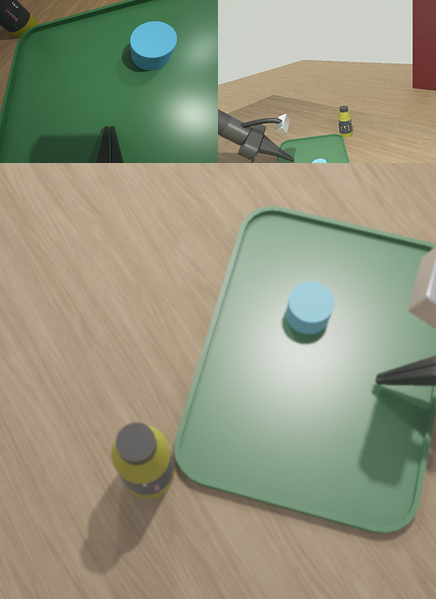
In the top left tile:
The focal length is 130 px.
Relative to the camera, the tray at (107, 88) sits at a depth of 0.142 meters.
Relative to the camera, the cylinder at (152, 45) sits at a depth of 0.118 meters.
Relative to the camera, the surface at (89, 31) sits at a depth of 0.179 meters.
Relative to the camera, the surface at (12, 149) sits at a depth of 0.142 meters.
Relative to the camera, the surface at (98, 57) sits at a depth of 0.159 meters.
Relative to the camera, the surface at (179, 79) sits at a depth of 0.128 meters.
